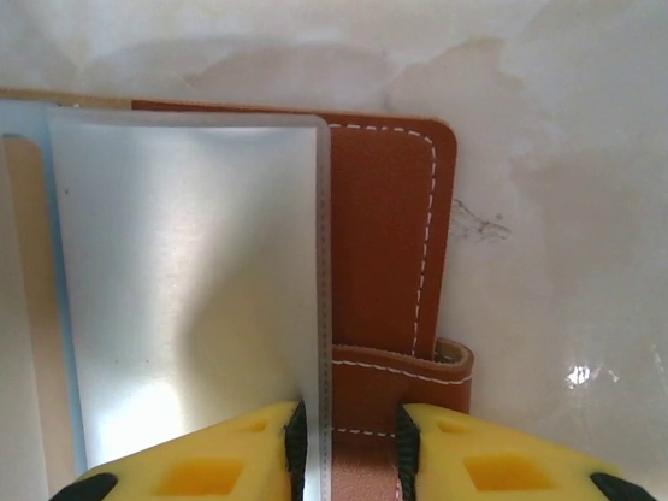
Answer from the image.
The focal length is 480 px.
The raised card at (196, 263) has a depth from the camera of 0.09 metres.
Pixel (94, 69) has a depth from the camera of 0.09 metres.
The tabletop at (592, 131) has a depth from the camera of 0.08 metres.
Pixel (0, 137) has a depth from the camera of 0.09 metres.
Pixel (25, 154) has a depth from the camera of 0.09 metres.
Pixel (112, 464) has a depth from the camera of 0.07 metres.
